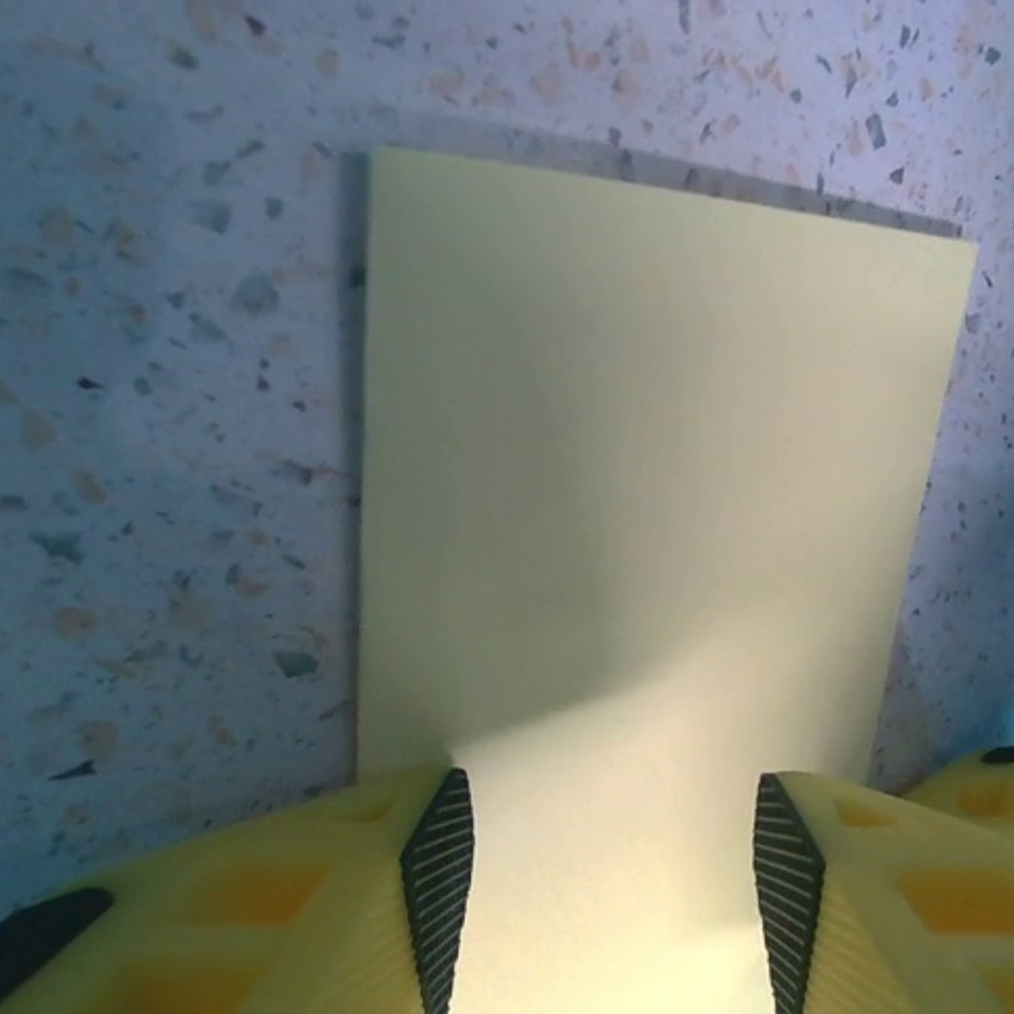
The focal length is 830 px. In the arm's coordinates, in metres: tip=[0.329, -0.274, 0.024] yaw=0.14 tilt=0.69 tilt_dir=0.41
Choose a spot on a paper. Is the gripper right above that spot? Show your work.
Paper: pixel (647, 463)
Where the gripper would land: (548, 754)
Offset right in the picture ≈ 0.015 m
Offset up in the picture ≈ 0.035 m
Picture right, in the arm's axes = (cos(yaw), sin(yaw)) = (cos(0.14), sin(0.14)) = (0.990, 0.140)
Picture up, in the arm's axes = (-sin(yaw), cos(yaw)) = (-0.140, 0.990)
Move = offset right × picture right + offset up × picture up = 0.015 × (0.990, 0.140) + 0.035 × (-0.140, 0.990) = (0.010, 0.037) m
Goal = tip + move = (0.329, -0.274) + (0.010, 0.037) = (0.339, -0.237) m
Length of the move = √(0.010² + 0.037²) = 0.038 m
Lined up (within 0.02 m)? 0.038 ≥ 0.02, so no
